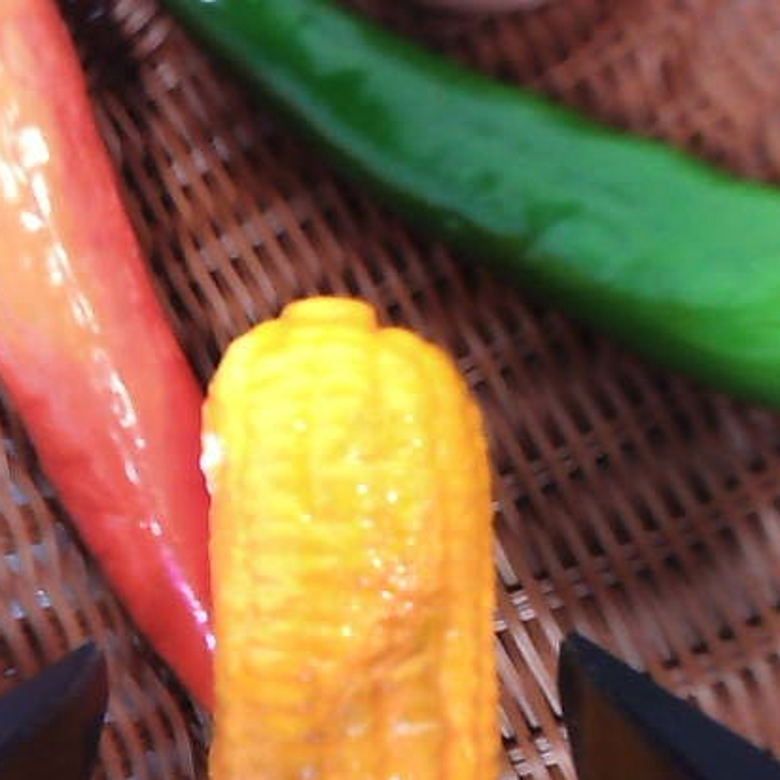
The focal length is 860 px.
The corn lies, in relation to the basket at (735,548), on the left side of it in the image.
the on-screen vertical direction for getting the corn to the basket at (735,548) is up
